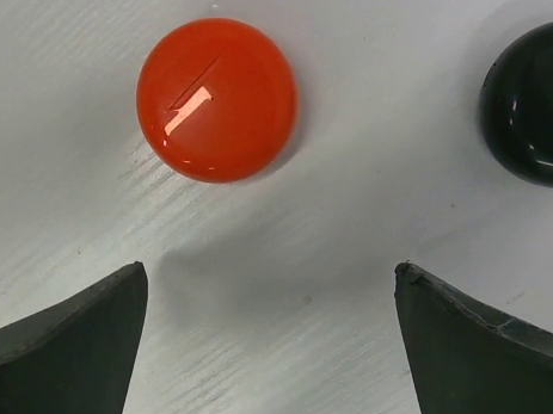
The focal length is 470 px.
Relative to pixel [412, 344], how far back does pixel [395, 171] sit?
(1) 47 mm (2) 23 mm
(2)
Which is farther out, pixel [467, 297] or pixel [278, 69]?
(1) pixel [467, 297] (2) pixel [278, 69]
(2)
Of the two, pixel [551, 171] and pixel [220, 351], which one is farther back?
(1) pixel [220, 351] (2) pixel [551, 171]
(1)
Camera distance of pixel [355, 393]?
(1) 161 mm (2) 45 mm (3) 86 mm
(1)
